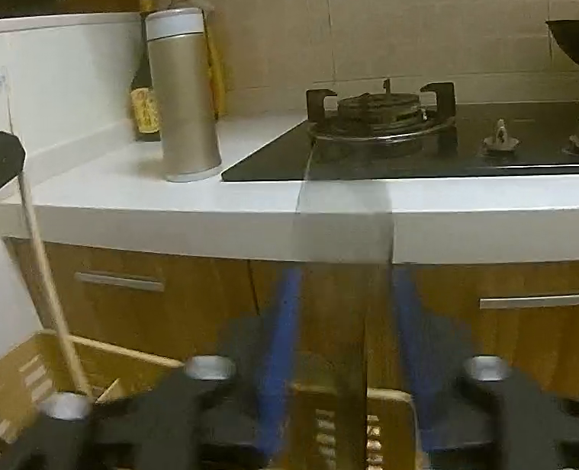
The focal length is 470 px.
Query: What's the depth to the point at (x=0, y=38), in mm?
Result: 556 mm, roughly.
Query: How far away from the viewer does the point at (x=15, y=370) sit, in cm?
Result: About 19.4 cm from the camera.
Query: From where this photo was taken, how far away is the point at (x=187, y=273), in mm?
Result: Its depth is about 501 mm.
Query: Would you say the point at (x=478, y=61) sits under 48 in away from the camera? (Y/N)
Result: Y
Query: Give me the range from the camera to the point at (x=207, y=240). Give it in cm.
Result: About 46.3 cm.
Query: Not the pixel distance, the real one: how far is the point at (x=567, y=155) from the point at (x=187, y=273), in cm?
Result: I get 42.5 cm.
